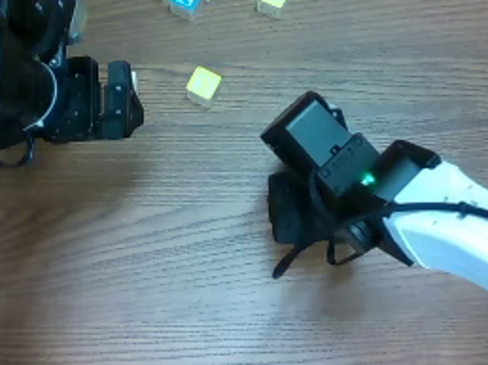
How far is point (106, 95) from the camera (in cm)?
71.9
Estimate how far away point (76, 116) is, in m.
0.700
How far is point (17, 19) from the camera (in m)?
0.635
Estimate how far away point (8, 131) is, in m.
0.717
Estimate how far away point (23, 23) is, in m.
0.642
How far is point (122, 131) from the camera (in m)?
0.706
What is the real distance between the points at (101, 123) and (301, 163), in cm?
16.8
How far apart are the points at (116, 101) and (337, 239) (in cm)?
24.8
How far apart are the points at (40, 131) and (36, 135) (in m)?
0.006
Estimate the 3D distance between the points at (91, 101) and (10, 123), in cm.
6.8
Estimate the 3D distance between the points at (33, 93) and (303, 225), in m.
0.287
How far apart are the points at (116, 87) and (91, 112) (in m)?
0.034
